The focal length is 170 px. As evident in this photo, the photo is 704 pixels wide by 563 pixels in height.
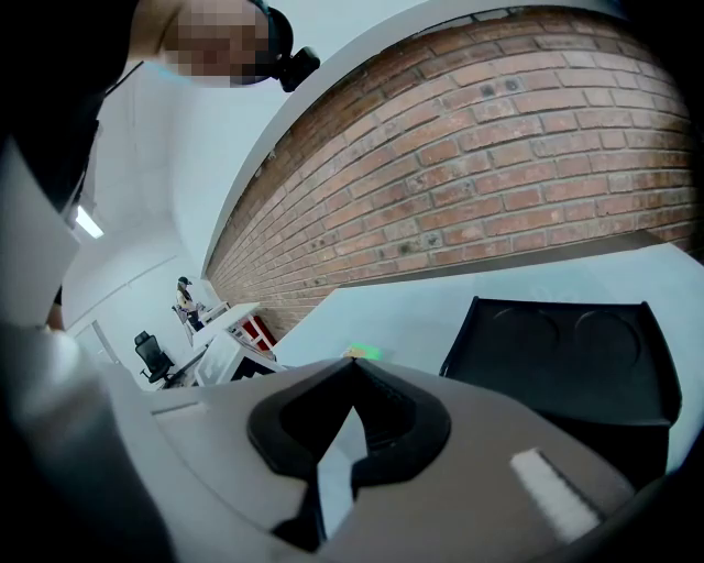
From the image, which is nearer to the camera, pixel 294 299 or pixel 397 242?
pixel 397 242

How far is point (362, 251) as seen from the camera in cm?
62.8

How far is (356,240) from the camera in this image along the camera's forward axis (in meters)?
0.617

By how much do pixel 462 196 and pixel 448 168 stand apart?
3.27 inches

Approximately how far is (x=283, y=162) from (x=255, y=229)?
511 mm

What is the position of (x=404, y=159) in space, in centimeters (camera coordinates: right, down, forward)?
(14.1, -33.8, 40.2)

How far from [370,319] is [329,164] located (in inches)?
21.07

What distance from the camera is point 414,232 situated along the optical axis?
49.3 centimetres

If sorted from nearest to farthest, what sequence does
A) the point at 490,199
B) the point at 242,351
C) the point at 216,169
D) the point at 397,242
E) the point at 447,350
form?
the point at 242,351 → the point at 447,350 → the point at 490,199 → the point at 397,242 → the point at 216,169

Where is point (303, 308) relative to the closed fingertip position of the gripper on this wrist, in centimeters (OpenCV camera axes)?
(-34.5, 15.0, 98.7)

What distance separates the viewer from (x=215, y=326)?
1209 mm

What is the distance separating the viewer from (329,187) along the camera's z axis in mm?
563

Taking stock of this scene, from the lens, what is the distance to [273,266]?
1.040m

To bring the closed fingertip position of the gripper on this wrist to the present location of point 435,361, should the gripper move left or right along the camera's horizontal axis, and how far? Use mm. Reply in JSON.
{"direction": "right", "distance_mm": 133}

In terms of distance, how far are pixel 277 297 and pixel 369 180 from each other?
1101 millimetres

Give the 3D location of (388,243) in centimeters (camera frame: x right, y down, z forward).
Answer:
(11.8, -12.2, 55.8)

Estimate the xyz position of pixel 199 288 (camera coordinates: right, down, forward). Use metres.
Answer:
(-3.450, 0.221, 2.898)

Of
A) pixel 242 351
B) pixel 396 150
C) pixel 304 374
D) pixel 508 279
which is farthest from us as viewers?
pixel 396 150

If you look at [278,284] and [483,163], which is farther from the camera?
[278,284]

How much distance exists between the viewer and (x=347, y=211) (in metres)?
0.578

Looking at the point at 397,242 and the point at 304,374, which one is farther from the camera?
the point at 397,242

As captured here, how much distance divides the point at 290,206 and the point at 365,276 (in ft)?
1.548

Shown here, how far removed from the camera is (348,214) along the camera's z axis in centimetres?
58.2

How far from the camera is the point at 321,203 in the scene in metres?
0.614

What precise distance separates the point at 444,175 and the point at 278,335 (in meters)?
2.010

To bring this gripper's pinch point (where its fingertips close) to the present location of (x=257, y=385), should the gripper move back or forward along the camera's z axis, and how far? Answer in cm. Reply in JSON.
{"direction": "back", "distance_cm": 4.4}

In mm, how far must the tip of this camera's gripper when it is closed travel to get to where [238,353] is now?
100
